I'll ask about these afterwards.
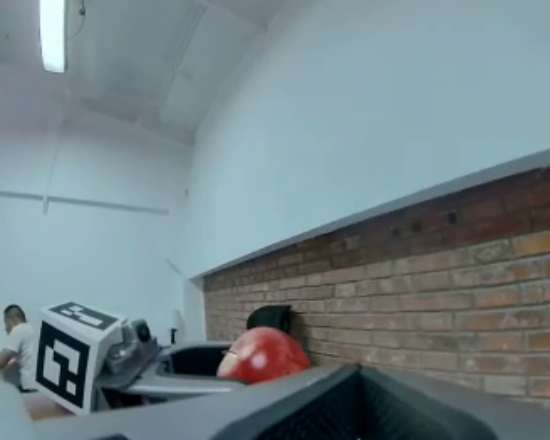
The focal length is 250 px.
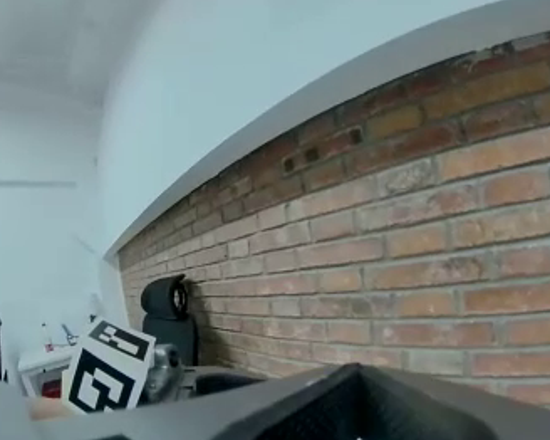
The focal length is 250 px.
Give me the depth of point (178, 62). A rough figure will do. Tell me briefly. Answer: Point (178, 62) appears at a camera distance of 854 millimetres.
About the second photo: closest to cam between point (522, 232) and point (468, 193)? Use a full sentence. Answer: Between point (522, 232) and point (468, 193), the one more in the foreground is point (522, 232).
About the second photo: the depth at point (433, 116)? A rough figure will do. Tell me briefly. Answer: Point (433, 116) lies at roughly 361 millimetres from the camera.
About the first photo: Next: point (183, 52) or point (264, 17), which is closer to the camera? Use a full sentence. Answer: Comparing how far point (183, 52) and point (264, 17) are from the camera, the nearer is point (264, 17).
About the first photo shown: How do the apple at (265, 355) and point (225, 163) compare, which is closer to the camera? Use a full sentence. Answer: Measured from the camera, the closer of the apple at (265, 355) and point (225, 163) is the apple at (265, 355).
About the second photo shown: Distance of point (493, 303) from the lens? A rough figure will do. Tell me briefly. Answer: The camera depth at point (493, 303) is 275 millimetres.
